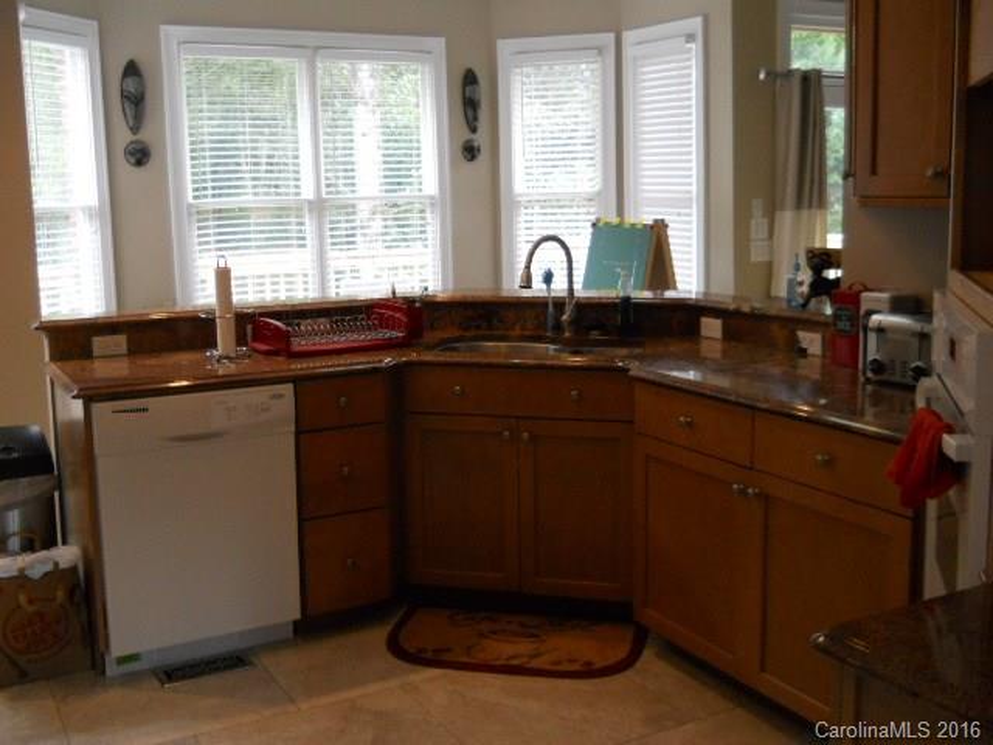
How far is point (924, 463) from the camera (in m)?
1.875
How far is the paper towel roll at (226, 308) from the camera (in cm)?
346.6
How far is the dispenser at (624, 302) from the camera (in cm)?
385.1
